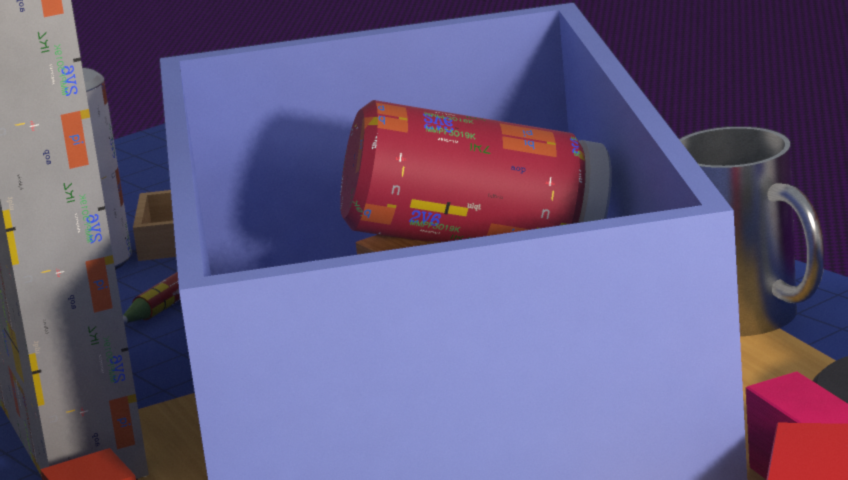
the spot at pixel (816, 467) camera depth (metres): 1.009
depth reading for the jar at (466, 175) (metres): 1.197
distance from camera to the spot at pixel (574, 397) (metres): 1.056
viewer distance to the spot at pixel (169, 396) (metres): 1.308
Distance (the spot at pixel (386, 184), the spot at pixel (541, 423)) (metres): 0.193
